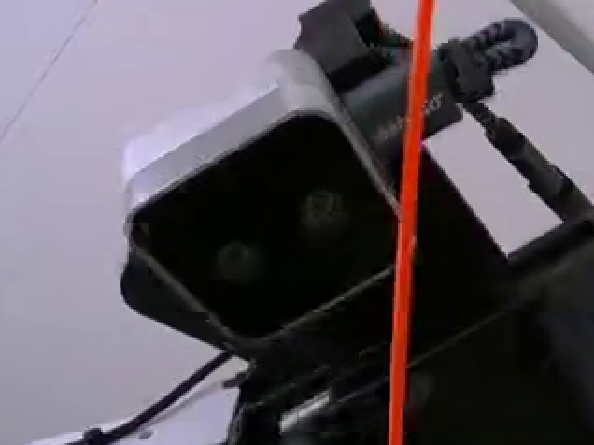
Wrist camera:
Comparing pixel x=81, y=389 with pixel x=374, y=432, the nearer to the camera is pixel x=374, y=432.
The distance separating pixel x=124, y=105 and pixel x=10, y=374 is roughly 32.9 cm.
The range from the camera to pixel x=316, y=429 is 15.5 cm.
